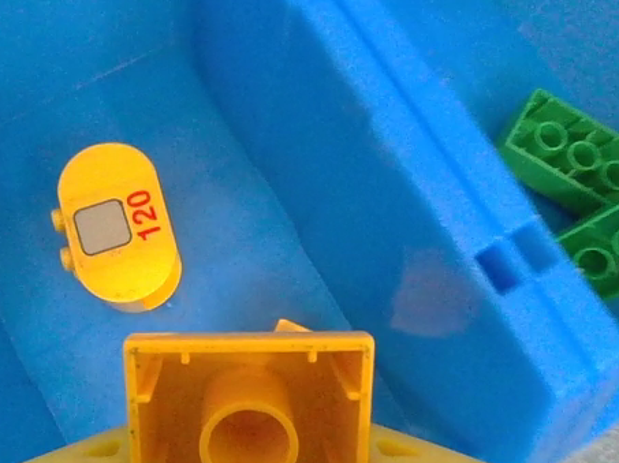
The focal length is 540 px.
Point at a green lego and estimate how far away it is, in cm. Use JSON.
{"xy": [575, 161], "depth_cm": 23.5}
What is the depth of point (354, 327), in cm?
22.6
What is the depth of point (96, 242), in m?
0.199
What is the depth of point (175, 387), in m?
0.083
